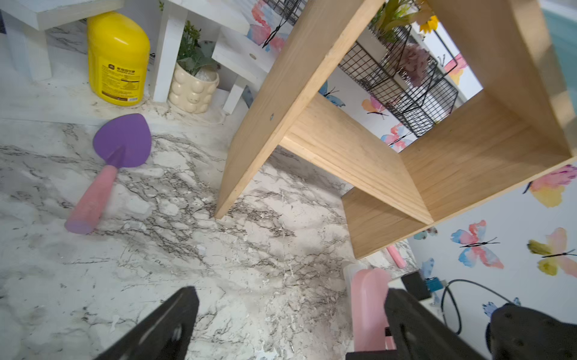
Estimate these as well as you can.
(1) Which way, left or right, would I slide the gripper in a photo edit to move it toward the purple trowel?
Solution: Left
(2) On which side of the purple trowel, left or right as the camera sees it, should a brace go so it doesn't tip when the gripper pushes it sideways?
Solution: Left
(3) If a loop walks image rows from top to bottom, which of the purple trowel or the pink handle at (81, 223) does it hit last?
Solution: The pink handle
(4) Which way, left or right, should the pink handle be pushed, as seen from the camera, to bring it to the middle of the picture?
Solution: Right
